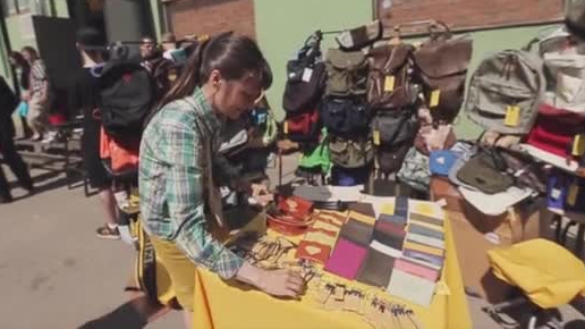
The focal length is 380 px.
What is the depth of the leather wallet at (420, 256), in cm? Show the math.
Edge pixels: (402, 254), (443, 260)
Physical size ≈ 13.3 cm
Size in the image = √((443 - 402)² + (260 - 254)²) = 41 px
Distance = focal length × physical size / size in the image = 380 × 13.3 / 41 = 123.3 cm
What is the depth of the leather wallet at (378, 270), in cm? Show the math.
Edge pixels: (382, 252), (370, 285)
Physical size ≈ 11.1 cm
Size in the image = √((382 - 370)² + (285 - 252)²) = 35 px
Distance = focal length × physical size / size in the image = 380 × 11.1 / 35 = 120.5 cm
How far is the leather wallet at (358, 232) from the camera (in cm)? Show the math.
Edge pixels: (341, 228), (371, 237)
Physical size ≈ 11.6 cm
Size in the image = √((371 - 341)² + (237 - 228)²) = 31 px
Distance = focal length × physical size / size in the image = 380 × 11.6 / 31 = 142.2 cm
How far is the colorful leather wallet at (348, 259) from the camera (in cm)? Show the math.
Edge pixels: (352, 241), (339, 276)
Physical size ≈ 12.1 cm
Size in the image = √((352 - 339)² + (276 - 241)²) = 37 px
Distance = focal length × physical size / size in the image = 380 × 12.1 / 37 = 124.3 cm
